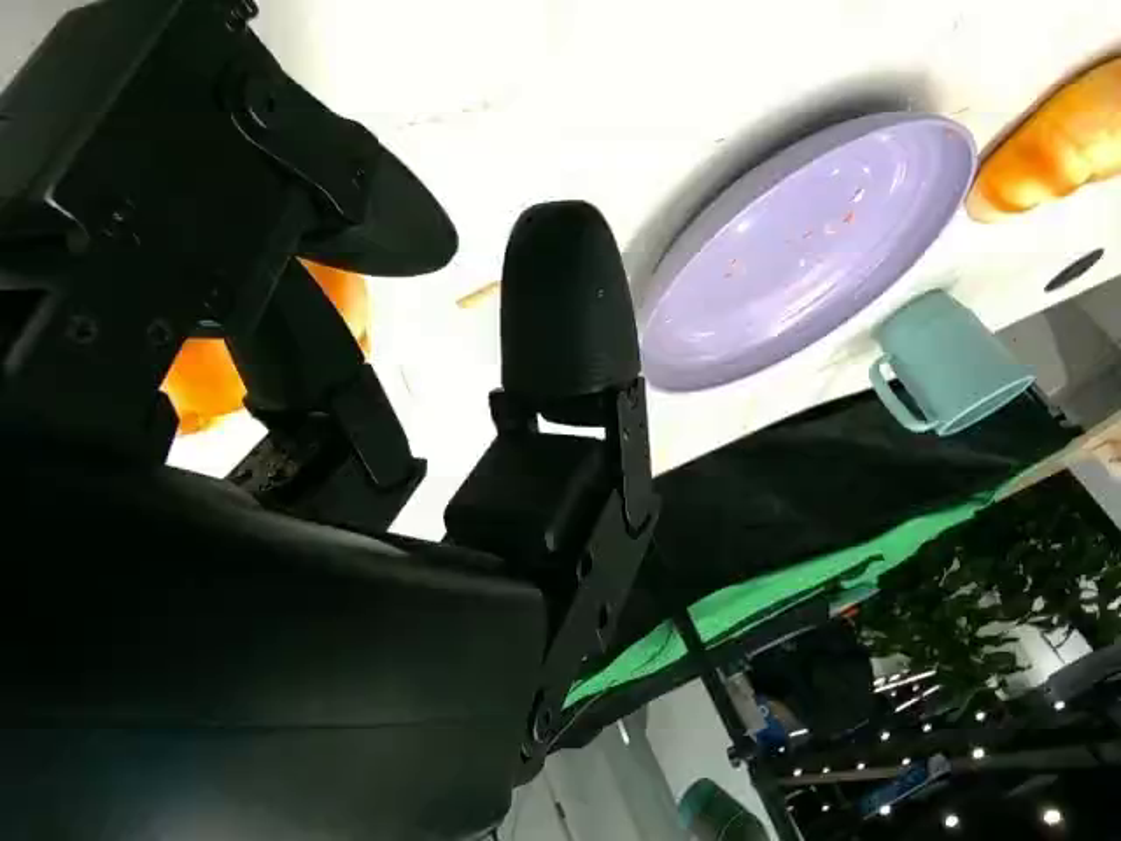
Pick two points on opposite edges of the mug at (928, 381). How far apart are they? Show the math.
Physical span ≈ 9.2 cm
Endpoints: (894, 416), (983, 326)
Apparent span = √((983 - 894)² + (416 - 326)²) = 127 px
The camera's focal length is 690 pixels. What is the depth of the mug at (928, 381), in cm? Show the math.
Depth = focal length × physical span / apparent span = 690 × 9.2 / 127 = 50.0 cm
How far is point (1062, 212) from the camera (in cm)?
51.4
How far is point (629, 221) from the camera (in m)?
0.299
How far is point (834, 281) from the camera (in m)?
0.416
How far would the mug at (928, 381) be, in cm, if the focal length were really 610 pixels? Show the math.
Depth = focal length × physical span / apparent span = 610 × 9.2 / 127 = 44.2 cm
